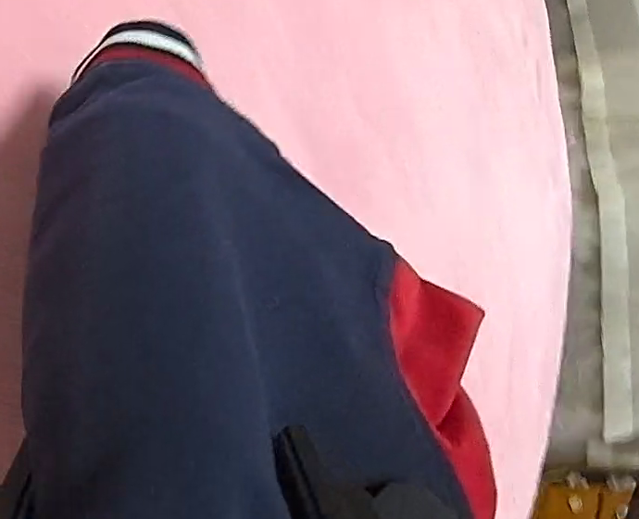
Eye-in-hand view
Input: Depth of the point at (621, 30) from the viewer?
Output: 190.3 cm.
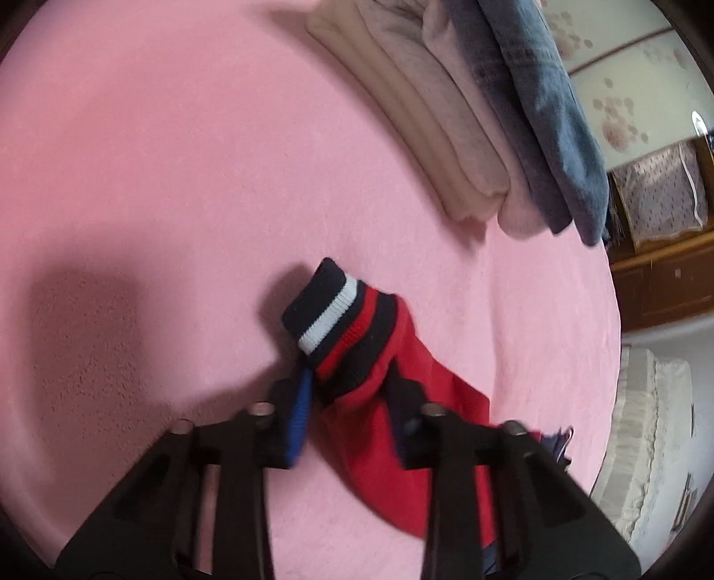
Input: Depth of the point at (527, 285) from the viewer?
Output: 28.7 cm.
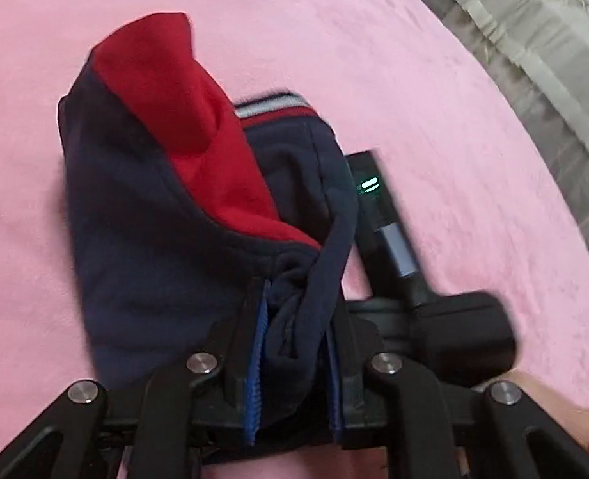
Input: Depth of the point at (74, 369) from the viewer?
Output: 20.2 cm.
